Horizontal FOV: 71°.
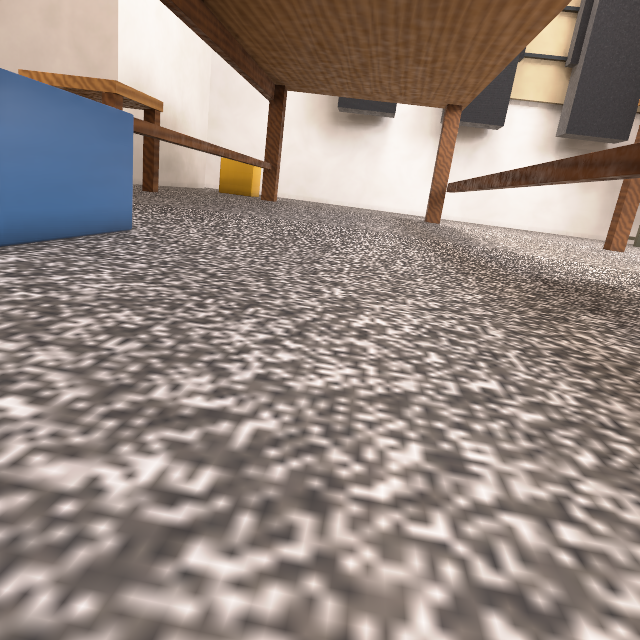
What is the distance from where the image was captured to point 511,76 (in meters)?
4.049

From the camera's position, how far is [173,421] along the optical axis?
0.214 m

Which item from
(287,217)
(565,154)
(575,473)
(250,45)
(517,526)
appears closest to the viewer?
(517,526)

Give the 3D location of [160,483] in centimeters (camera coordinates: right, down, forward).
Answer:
(-6.0, 6.2, 17.1)

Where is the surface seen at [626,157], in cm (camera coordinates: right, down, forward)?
(61.2, -32.4, 90.2)

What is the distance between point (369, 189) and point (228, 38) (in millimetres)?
2796

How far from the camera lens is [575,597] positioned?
0.470 feet

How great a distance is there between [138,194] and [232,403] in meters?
2.015

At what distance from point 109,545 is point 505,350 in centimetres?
34.6

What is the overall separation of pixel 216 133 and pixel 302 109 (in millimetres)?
951

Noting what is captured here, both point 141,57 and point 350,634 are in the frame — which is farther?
point 141,57

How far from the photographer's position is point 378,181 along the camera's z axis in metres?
4.733

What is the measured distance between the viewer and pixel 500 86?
13.382 feet

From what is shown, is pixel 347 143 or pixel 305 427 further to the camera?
pixel 347 143

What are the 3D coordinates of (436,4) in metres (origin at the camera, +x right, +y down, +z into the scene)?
(0.402, -1.089, 1.560)

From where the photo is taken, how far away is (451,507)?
0.179 metres

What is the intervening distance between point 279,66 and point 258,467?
9.508 feet

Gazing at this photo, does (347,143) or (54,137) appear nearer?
(54,137)

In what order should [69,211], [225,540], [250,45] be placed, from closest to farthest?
1. [225,540]
2. [69,211]
3. [250,45]

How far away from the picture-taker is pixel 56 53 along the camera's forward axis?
276.7 cm

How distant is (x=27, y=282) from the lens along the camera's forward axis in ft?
1.355

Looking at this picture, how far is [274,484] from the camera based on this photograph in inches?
7.03

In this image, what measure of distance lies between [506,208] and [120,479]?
16.587ft
